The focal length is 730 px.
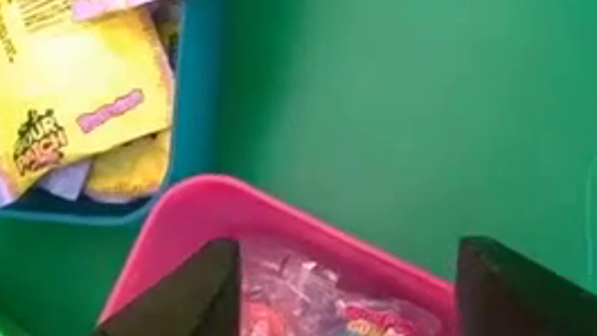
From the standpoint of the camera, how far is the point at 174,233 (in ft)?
0.691

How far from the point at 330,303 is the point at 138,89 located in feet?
0.320

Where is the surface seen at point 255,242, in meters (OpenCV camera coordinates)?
(-0.015, 0.024, 0.241)

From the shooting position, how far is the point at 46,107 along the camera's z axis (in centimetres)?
25.1

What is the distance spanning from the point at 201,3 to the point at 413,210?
0.102 metres

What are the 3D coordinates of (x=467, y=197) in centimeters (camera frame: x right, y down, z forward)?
(5.8, 1.0, 25.7)

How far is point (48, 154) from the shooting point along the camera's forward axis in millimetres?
247

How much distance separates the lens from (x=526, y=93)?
10.22 inches

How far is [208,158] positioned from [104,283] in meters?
0.062

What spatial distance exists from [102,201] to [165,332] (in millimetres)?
202

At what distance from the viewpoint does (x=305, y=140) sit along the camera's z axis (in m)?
0.269

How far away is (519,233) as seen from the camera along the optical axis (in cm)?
25.3

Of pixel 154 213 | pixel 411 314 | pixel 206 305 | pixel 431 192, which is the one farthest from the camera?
pixel 431 192

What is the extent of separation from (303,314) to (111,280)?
7.7 centimetres

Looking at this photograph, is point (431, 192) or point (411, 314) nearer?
point (411, 314)

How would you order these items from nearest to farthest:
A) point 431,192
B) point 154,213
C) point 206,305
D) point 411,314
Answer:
1. point 206,305
2. point 154,213
3. point 411,314
4. point 431,192

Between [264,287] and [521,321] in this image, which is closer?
[521,321]

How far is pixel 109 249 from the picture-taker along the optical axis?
27.2 cm

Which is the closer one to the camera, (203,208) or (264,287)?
(203,208)

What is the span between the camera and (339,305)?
240 millimetres

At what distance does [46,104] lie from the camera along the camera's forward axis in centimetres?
25.1

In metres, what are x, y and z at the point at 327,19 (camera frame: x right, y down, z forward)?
(0.011, -0.056, 0.275)

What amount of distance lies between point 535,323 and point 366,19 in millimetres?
206
